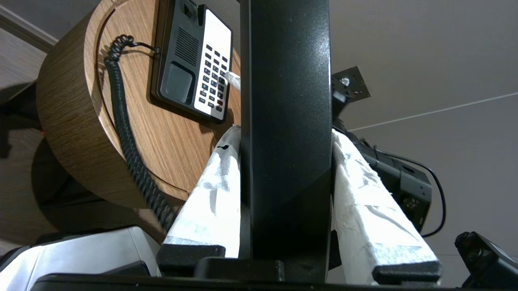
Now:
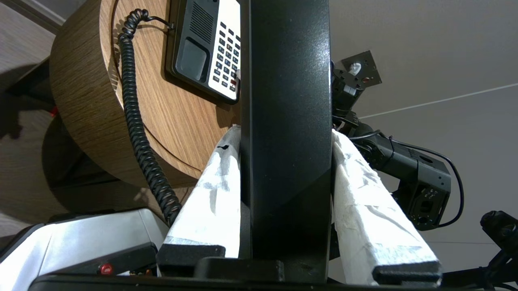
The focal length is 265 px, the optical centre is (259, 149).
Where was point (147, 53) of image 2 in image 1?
[132, 77]
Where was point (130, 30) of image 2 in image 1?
[116, 54]
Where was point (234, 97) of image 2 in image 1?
[220, 117]
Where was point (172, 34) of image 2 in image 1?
[157, 58]
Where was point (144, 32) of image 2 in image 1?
[129, 57]
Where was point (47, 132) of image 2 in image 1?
[37, 151]
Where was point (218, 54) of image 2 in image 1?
[204, 76]
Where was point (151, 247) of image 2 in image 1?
[141, 266]
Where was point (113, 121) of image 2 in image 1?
[98, 146]
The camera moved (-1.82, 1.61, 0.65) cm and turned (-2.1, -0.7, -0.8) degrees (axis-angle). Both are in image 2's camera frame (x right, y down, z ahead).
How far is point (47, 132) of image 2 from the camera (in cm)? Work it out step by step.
Match in image 1: (37, 151)
Lens distortion: small
Without the rotation = (37, 151) rotated by (2.1, 0.7, 0.8) degrees = (42, 138)
Disparity in y = 138 - 132 = 6 px, too small to triangulate
Depth ~ 76.2 cm
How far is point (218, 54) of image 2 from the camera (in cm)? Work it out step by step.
Match in image 1: (204, 76)
Lens distortion: small
Without the rotation = (204, 76) rotated by (2.1, 0.7, 0.8) degrees = (208, 65)
Disparity in y = 65 - 54 = 11 px
Pixels from centre = 65 - 149 = -84 px
Depth = (focal length * move down - pixels from centre * move ahead) / disparity = (265 * 1.61 - (-84) * 0.65) / 11 = (426.65 - (-54.6)) / 11 = 481.25 / 11 = 43.8 cm
